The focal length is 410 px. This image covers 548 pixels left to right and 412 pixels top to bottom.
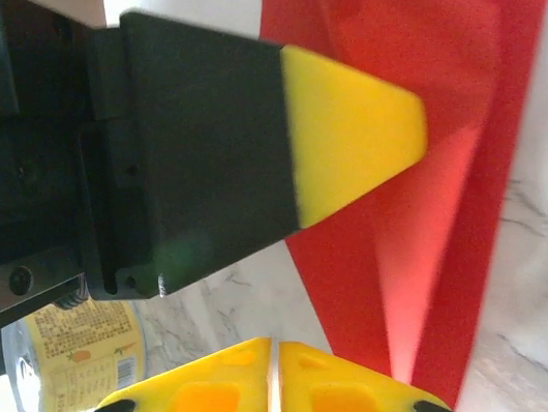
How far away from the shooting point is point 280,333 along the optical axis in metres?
0.17

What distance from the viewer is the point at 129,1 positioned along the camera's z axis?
22.8 centimetres

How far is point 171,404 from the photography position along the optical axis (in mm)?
65

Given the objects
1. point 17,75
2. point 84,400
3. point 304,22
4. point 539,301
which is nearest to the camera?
point 17,75

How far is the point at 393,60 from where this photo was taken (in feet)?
0.37

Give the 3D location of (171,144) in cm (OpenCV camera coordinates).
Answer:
(-2.1, -1.2, 8.2)

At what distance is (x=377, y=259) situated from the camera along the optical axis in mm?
129

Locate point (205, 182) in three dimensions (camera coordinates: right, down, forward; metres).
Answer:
(-0.014, -0.005, 0.082)

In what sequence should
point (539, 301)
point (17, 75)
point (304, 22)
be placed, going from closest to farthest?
1. point (17, 75)
2. point (539, 301)
3. point (304, 22)

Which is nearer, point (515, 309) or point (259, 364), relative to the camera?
point (259, 364)

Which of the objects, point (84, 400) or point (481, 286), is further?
point (84, 400)

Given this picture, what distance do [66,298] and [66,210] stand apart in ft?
0.10

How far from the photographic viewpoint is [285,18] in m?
0.15

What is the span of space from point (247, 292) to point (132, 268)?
0.09 metres

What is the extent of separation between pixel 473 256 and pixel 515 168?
25 mm

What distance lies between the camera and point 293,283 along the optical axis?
0.16 m

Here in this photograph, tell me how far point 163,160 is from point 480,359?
9.7 centimetres

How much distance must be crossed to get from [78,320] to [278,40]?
19.3cm

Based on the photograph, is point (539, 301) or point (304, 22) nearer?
point (539, 301)

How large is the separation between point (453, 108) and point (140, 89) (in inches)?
3.01

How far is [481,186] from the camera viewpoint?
104 millimetres

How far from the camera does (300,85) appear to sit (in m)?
0.08

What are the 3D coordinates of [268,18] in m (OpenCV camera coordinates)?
(-0.002, -0.071, 0.153)
